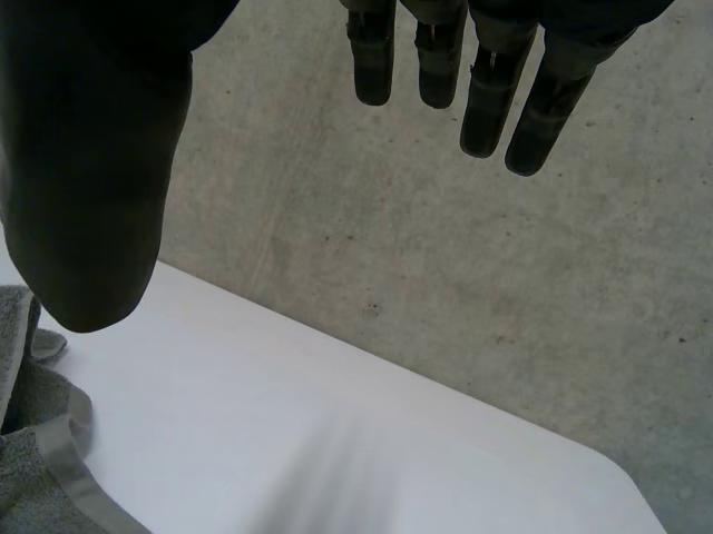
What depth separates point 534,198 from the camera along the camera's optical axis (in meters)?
0.642

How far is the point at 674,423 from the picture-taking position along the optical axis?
0.652 metres

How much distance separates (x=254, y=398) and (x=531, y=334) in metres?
0.430

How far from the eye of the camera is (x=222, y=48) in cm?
70.2

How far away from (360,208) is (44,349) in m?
0.450

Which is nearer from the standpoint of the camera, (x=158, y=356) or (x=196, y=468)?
(x=196, y=468)

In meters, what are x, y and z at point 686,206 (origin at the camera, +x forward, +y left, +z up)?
(0.601, -0.462, 0.079)

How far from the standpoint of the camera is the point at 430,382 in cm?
70.9

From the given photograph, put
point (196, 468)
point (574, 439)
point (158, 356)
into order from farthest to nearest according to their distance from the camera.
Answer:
point (574, 439) > point (158, 356) > point (196, 468)

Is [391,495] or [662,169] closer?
[391,495]

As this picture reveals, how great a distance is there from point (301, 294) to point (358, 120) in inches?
11.67

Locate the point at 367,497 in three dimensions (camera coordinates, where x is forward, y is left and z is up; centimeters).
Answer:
(40.7, -1.4, -21.9)

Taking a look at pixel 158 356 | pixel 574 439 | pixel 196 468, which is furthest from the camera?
pixel 574 439

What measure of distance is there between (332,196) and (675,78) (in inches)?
19.64

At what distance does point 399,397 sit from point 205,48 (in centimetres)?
62.7

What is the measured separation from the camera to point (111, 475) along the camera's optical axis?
0.332 metres

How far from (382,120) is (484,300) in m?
0.319

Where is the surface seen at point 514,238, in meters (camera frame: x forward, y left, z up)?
(0.657, -0.242, 0.037)

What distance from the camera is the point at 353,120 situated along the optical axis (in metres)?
0.678

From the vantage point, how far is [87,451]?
0.347 meters

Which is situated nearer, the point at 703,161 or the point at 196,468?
the point at 196,468

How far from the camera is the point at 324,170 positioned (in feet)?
2.299

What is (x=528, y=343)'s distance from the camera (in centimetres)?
67.9
